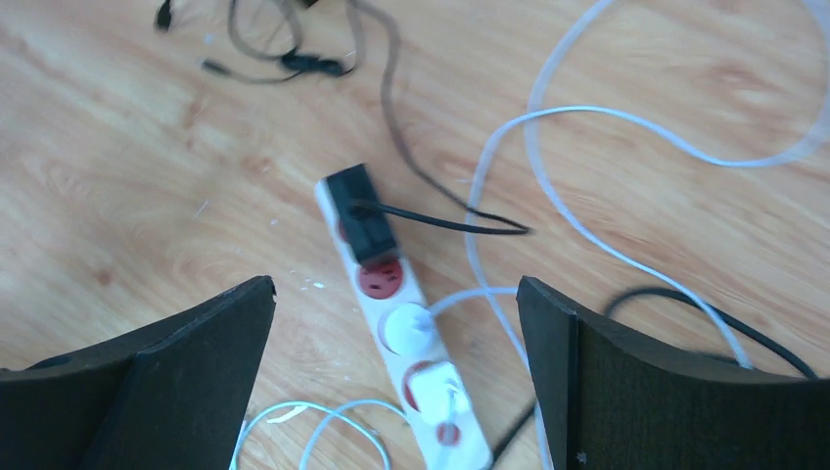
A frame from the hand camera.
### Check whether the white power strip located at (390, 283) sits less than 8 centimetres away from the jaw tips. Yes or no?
No

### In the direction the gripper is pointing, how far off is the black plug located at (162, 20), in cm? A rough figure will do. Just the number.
35

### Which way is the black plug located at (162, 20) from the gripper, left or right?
left

